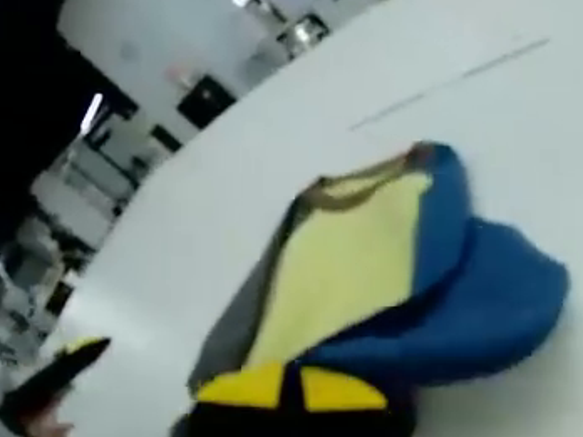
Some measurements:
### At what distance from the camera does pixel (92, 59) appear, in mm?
about 2733 mm

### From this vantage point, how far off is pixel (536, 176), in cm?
about 21 cm

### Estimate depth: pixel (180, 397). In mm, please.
about 343 mm

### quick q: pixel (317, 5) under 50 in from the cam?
no

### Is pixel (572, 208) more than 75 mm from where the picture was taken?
yes

